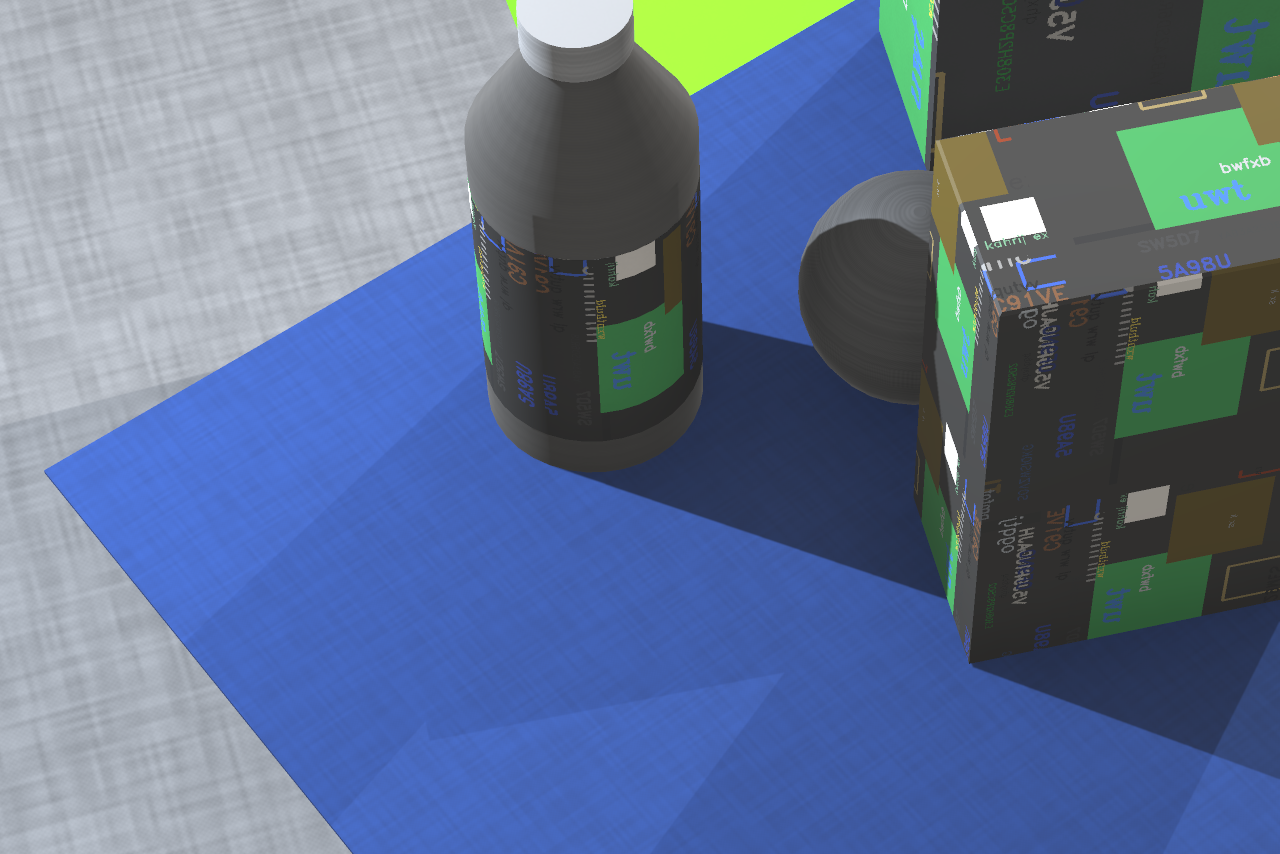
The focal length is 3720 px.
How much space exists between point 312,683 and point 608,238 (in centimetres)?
15.2

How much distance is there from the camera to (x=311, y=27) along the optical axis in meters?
2.053

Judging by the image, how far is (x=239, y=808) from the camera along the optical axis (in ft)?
5.770

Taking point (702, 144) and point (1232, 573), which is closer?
point (1232, 573)

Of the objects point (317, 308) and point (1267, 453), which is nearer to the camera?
point (1267, 453)

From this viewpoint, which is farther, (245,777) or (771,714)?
(245,777)

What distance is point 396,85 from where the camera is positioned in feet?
6.649

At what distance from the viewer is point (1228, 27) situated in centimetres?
109.7

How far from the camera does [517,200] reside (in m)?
0.975

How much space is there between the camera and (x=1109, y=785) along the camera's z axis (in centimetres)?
99.8

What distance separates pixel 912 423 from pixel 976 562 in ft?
0.314

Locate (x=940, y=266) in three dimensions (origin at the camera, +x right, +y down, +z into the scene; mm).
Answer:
(77, -41, 954)

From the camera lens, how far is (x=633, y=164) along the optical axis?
3.181ft

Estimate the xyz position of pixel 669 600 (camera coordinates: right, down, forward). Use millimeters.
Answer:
(8, 48, 1036)

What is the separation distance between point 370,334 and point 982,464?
0.732 feet

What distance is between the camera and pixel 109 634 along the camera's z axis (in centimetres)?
181.9

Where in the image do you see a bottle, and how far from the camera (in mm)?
[587, 240], 979 mm

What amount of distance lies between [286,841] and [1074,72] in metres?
0.773
